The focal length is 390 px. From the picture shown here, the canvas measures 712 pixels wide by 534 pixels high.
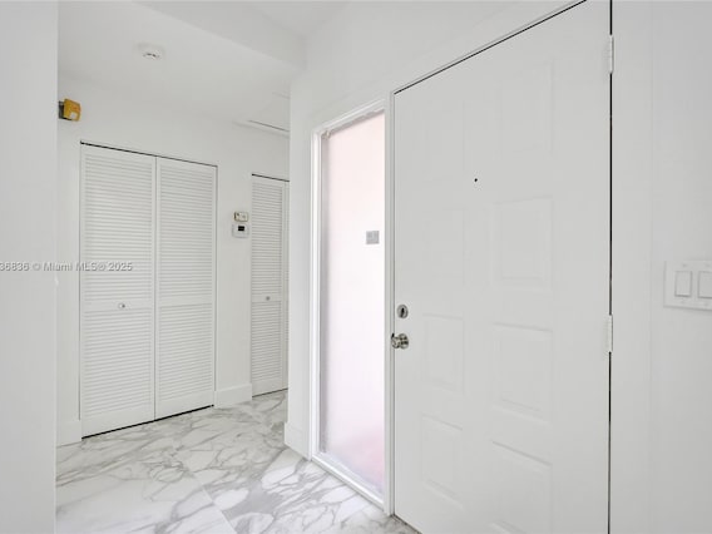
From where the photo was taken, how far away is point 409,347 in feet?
5.79

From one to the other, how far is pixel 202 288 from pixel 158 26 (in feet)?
6.11

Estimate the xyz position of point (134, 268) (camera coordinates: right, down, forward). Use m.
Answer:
(-1.60, 0.01, 2.94)

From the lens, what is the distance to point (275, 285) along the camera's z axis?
3.69 metres

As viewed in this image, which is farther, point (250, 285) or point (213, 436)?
point (250, 285)

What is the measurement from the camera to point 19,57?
1.41 metres

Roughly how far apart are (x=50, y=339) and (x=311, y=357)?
1.27 meters

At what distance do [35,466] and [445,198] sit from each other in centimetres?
178

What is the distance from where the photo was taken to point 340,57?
85.3 inches

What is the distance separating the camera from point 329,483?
7.02 feet

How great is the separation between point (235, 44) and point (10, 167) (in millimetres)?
1286

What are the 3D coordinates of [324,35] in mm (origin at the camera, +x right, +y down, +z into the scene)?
(-183, -1345, 2302)

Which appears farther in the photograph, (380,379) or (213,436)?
(213,436)

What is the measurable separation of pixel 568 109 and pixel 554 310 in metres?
0.63

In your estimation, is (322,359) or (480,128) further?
(322,359)

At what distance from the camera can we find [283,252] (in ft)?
12.2

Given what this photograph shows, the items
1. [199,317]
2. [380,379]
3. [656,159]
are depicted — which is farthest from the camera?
[199,317]

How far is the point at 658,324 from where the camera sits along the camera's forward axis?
3.34 feet

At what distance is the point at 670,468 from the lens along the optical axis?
100 centimetres

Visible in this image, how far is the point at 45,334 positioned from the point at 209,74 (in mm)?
1817

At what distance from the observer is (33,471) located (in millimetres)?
1423

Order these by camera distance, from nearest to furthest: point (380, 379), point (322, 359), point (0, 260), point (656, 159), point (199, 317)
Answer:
1. point (656, 159)
2. point (0, 260)
3. point (380, 379)
4. point (322, 359)
5. point (199, 317)

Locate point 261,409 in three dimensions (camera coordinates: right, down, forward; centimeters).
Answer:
(-77, 116, 325)
